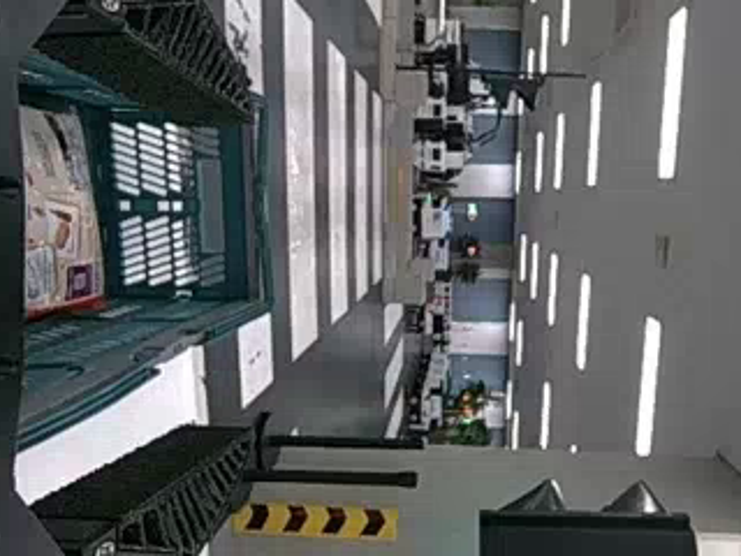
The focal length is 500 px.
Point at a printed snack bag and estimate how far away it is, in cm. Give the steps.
Position in the image: (63, 253)
Edges: (60, 113), (65, 308)
Size in pixels = √((65 − 60)² + (308 − 113)²) = 195 px
True size ≈ 14.8 cm
Depth = focal length × true size / size in pixels = 500 × 14.8 / 195 = 37.9 cm
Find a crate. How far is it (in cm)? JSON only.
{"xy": [177, 174], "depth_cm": 47.3}
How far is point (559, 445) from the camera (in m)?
7.815
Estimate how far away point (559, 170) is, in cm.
842.8
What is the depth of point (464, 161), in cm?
993.4
